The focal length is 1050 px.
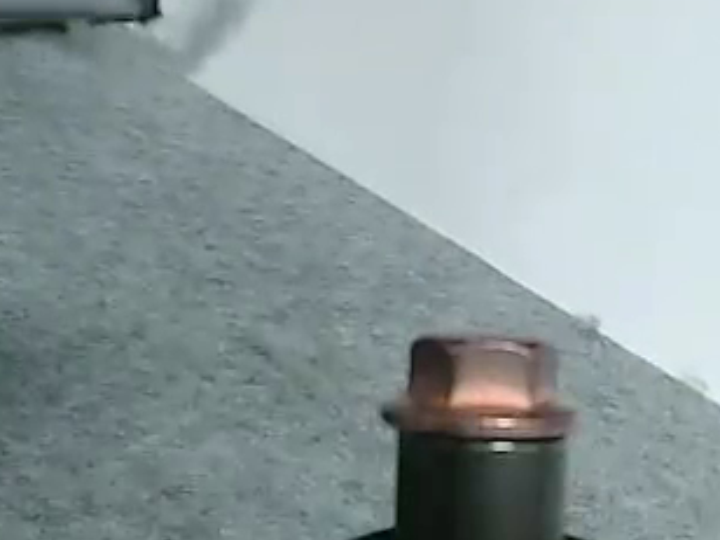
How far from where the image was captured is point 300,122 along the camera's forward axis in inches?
25.18

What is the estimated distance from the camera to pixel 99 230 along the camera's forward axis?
481 millimetres

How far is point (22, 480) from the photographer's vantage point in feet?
1.072

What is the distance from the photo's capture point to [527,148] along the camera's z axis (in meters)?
0.537

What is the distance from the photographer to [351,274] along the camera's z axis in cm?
50.7

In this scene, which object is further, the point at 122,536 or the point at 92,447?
the point at 92,447

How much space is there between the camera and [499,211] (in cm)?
55.6

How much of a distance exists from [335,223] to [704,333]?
197mm

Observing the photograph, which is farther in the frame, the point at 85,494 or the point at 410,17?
the point at 410,17

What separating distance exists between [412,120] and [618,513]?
0.891 feet

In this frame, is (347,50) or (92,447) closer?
(92,447)

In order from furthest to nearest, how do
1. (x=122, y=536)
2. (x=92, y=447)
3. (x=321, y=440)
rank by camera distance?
(x=321, y=440), (x=92, y=447), (x=122, y=536)

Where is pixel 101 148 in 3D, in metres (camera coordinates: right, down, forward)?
(-0.126, -0.059, 0.561)

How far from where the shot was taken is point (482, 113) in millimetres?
552

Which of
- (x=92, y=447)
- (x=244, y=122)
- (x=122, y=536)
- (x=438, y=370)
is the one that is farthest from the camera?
(x=244, y=122)

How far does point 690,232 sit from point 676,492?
0.135 metres

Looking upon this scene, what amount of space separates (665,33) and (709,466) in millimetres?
198

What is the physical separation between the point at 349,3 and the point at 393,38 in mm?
35

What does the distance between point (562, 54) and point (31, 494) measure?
0.321 metres

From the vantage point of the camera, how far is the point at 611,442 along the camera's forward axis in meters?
0.430

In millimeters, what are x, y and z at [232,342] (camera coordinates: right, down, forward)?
(-49, 29, 426)

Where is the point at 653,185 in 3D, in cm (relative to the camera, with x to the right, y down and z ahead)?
(13.9, -4.1, 49.4)

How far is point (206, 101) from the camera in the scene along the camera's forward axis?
668mm
